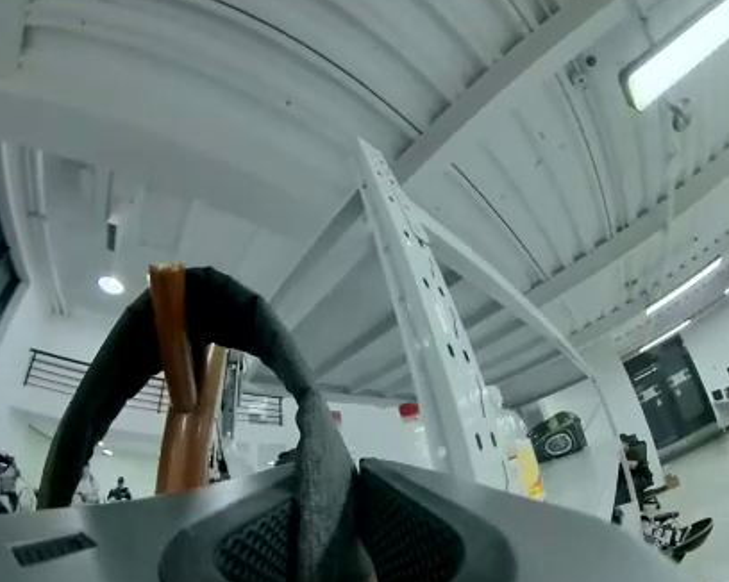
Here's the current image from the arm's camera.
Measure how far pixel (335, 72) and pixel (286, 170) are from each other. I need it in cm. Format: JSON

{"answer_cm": 45.7}

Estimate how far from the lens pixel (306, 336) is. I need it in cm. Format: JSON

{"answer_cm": 50.8}

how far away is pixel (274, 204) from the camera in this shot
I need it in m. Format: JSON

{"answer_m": 1.132}

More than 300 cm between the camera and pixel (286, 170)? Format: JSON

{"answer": false}

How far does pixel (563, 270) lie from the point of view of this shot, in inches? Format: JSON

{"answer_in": 86.8}

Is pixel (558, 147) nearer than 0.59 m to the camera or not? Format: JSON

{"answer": false}

